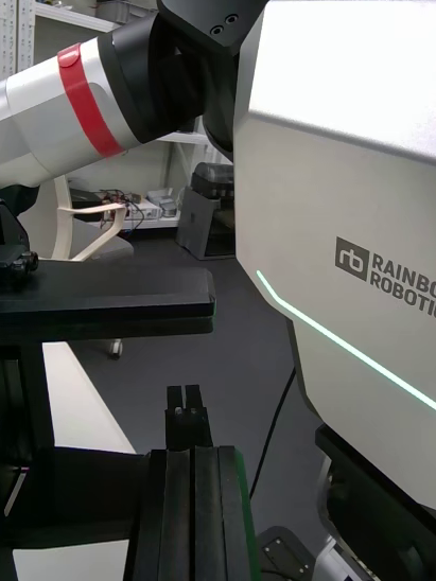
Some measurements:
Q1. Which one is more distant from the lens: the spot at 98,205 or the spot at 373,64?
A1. the spot at 98,205

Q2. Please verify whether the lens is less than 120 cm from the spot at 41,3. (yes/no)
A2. no

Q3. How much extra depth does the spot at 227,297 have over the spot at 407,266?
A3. around 278.3 cm

